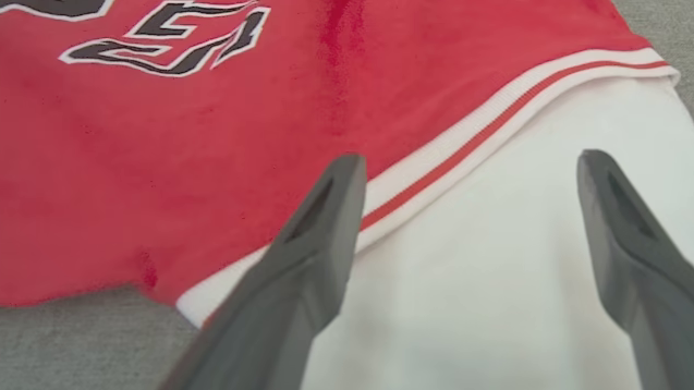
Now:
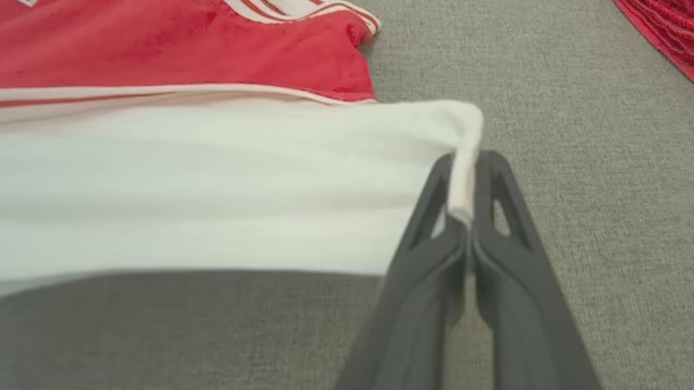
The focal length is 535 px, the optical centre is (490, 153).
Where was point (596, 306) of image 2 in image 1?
out of view
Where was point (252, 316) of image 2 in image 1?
out of view
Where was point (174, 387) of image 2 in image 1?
out of view
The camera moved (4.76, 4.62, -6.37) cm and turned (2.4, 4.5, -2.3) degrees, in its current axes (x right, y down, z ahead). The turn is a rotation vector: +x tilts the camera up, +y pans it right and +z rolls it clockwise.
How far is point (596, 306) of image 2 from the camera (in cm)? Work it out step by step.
Same point in image 1: out of view, so can't triangulate
Depth ~ 17.1 cm
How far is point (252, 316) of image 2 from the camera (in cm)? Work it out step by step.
Same point in image 1: out of view, so can't triangulate
Depth ~ 15.2 cm
